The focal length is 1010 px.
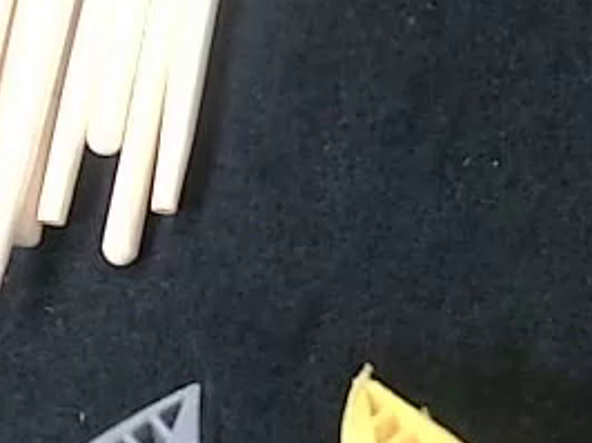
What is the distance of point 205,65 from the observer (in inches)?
6.34

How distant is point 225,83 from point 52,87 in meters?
0.03

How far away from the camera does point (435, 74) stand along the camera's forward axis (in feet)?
0.51

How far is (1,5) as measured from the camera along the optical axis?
0.548 ft

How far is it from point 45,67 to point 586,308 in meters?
0.09

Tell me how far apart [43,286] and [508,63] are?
0.08 m

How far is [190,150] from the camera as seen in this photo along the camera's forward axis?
0.518 feet

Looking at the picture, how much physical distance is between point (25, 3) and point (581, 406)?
10.7 cm

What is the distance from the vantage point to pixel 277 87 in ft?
0.53

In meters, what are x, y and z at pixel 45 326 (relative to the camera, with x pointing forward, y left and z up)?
(0.158, 0.040, -0.017)

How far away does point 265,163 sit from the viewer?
158 millimetres

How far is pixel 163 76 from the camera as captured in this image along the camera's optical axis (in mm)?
160

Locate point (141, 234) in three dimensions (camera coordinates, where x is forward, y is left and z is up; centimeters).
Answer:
(15.8, 2.4, -0.2)

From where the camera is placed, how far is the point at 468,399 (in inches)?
5.69

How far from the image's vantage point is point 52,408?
15.5cm

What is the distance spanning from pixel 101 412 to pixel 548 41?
0.09m

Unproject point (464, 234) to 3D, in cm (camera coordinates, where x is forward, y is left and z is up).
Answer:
(15.0, -2.5, -0.2)
